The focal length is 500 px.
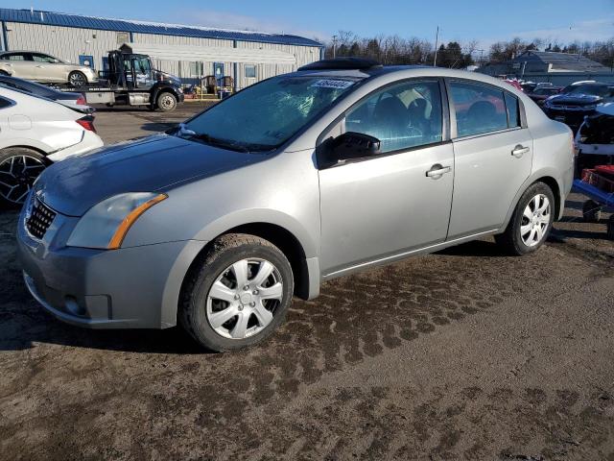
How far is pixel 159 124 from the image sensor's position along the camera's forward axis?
661 inches

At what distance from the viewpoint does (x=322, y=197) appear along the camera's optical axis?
313 cm

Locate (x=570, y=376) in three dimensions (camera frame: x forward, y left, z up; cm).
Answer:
(289, -152, -85)

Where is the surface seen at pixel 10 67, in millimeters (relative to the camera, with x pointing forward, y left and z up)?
(21656, 12881, 7055)

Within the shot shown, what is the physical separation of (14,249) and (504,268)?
4.43 m

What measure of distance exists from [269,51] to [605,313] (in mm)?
32708

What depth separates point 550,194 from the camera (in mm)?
4684

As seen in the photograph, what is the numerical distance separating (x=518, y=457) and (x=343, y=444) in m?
0.79

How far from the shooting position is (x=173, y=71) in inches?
1533

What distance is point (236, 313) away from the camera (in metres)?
2.96

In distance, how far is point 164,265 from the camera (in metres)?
2.67

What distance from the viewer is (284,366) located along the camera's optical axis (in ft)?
9.57

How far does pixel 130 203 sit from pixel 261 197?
718 mm

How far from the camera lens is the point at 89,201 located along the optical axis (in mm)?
2740

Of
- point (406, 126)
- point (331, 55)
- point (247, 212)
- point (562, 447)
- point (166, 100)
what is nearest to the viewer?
point (562, 447)

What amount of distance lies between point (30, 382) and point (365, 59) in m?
3.31

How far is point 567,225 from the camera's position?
596 centimetres

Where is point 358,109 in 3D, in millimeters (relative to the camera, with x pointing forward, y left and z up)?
(3391, -349, 818)

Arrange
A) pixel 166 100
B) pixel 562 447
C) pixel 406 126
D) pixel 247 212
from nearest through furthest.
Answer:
pixel 562 447 → pixel 247 212 → pixel 406 126 → pixel 166 100

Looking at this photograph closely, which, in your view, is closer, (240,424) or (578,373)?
(240,424)

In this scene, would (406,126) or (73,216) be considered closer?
(73,216)

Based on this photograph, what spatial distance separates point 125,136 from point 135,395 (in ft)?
36.0

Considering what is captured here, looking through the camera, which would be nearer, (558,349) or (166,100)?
(558,349)
